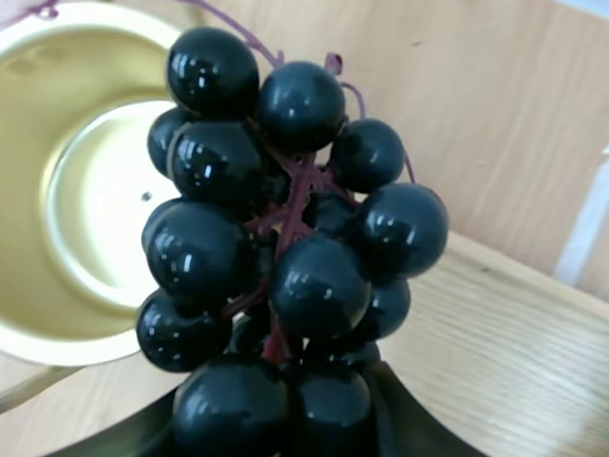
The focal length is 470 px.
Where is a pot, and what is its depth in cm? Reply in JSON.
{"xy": [33, 137], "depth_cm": 25.9}
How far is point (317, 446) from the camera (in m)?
0.086
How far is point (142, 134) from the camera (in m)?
0.282
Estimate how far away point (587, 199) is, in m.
0.260
